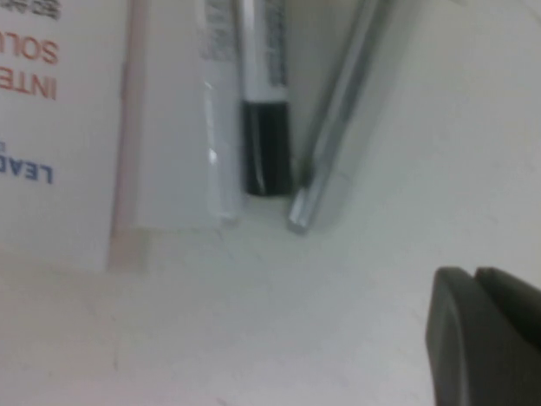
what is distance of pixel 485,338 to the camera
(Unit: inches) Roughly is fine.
around 3 in
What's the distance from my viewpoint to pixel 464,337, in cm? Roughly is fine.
around 9 cm
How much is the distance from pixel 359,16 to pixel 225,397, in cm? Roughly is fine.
around 16 cm
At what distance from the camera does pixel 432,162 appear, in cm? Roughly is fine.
around 20 cm
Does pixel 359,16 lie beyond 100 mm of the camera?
yes
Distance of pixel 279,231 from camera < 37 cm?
yes
